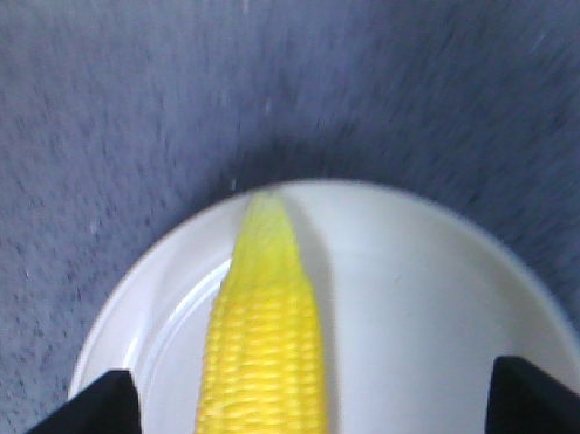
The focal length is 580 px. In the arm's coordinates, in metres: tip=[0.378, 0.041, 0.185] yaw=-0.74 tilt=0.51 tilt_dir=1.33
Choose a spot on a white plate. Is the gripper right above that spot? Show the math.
White plate: at (425, 298)
Going straight down, the gripper lands at: (377, 352)
Gap right in the image ≈ 0.019 m
Gap up in the image ≈ 0.021 m
Image right, in the arm's axes = (cos(yaw), sin(yaw)) = (cos(-0.74), sin(-0.74)) = (0.738, -0.674)
Image up, in the arm's axes = (-sin(yaw), cos(yaw)) = (0.674, 0.738)
Move = gap right × image right + gap up × image up = 0.019 × (0.738, -0.674) + 0.021 × (0.674, 0.738) = (0.028, 0.003) m
Target = tip + move = (0.378, 0.041) + (0.028, 0.003) = (0.406, 0.044) m
Distance to move = √(0.028² + 0.003²) = 0.028 m
Lined up (within 0.02 m)? 0.028 ≥ 0.02, so no
